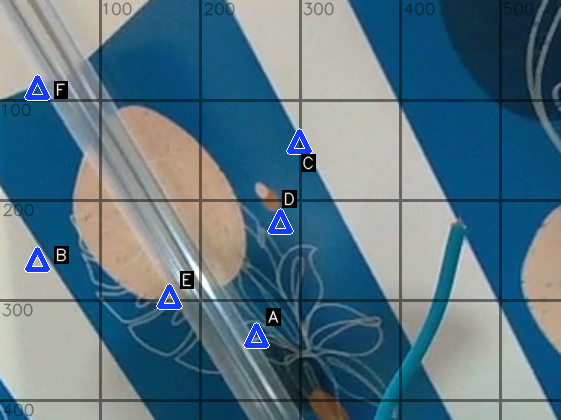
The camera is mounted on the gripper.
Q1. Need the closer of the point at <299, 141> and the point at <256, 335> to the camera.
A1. point at <299, 141>

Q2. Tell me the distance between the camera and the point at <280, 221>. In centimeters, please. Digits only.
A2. 74.7

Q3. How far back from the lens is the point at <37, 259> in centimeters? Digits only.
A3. 80.5

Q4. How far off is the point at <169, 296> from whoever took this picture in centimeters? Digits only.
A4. 88.1

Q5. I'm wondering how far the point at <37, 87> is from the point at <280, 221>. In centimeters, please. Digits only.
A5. 31.7

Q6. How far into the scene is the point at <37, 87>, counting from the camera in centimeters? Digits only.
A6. 84.6

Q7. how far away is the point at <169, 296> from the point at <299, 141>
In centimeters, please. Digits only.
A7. 30.3

